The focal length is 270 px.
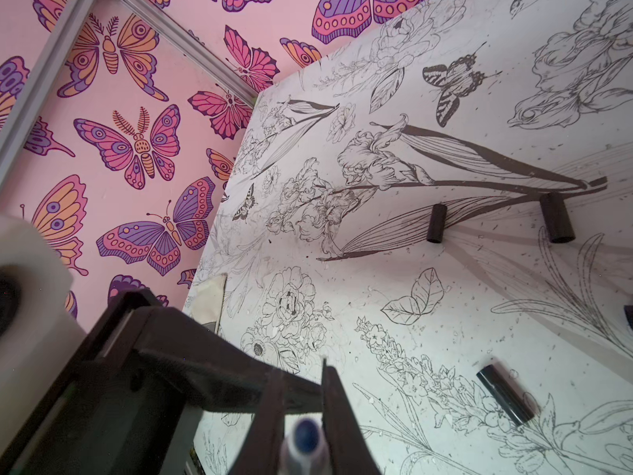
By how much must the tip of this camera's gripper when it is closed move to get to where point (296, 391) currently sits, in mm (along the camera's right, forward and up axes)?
(-1, 8, -7)

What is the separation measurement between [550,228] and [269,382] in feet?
0.75

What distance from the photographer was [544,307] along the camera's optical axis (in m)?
0.20

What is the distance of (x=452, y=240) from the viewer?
0.26 metres

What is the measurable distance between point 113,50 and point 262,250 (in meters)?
0.53

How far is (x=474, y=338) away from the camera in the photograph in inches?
8.82

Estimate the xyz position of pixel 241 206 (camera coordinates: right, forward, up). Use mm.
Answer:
(-167, 577, 65)

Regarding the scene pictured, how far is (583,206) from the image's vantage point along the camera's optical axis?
204 millimetres

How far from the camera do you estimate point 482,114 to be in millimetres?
276

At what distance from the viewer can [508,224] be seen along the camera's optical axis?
232mm

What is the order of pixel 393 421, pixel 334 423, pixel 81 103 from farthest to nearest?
1. pixel 81 103
2. pixel 393 421
3. pixel 334 423

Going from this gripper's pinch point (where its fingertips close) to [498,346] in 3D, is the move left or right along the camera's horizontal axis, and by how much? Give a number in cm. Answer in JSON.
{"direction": "right", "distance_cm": 14.4}

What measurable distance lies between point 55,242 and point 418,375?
26.97 inches

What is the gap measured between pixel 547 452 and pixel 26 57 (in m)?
0.86

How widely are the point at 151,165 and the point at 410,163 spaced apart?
59.1cm

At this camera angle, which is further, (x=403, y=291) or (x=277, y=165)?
(x=277, y=165)

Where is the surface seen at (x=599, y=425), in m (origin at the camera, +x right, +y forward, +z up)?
(0.167, 0.171, -0.104)

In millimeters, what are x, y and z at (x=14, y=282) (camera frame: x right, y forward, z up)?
(-70, 58, -10)

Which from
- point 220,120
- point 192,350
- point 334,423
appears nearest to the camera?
point 334,423

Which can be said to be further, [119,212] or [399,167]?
[119,212]

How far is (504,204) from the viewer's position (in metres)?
0.24

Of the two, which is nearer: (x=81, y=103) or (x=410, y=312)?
(x=410, y=312)

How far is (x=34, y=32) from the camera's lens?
46.2 cm

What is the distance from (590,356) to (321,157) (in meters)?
0.36

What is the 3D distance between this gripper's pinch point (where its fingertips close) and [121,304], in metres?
0.09

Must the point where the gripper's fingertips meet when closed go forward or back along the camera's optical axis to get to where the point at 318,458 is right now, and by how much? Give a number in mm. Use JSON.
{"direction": "back", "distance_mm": 31}

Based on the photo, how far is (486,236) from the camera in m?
0.24
